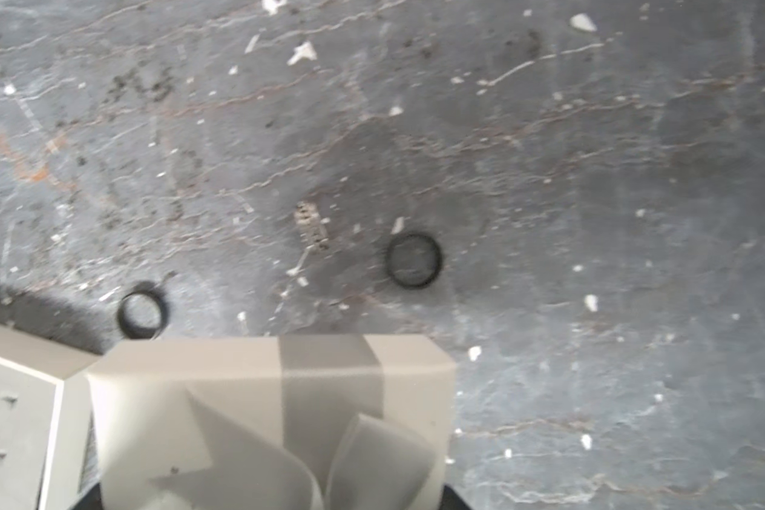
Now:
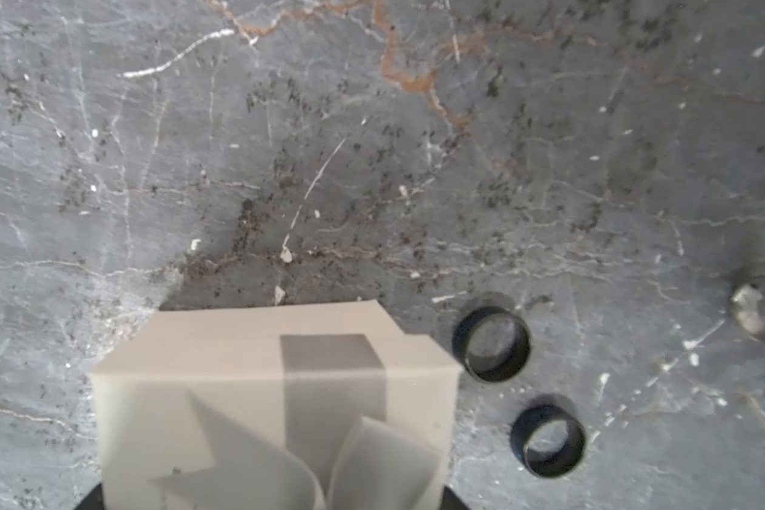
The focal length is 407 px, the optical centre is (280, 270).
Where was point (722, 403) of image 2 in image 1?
[345, 306]
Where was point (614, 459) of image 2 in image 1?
hidden
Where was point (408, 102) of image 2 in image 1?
[38, 187]
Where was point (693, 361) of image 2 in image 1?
[304, 282]
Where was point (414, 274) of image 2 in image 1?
[82, 286]
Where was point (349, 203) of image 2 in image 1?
[28, 256]
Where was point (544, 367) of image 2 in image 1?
[195, 321]
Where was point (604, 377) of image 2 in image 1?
[242, 315]
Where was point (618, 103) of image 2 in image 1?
[160, 136]
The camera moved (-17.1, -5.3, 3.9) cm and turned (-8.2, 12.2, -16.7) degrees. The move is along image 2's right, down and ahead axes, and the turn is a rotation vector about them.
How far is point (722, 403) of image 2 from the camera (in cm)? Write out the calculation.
Same point in image 1: (345, 306)
Lens distortion: small, but non-square pixels can throw off triangulation
Estimated depth ≈ 14.6 cm
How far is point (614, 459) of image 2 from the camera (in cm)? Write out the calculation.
Same point in image 1: hidden, so can't triangulate
Estimated depth ≈ 14.9 cm
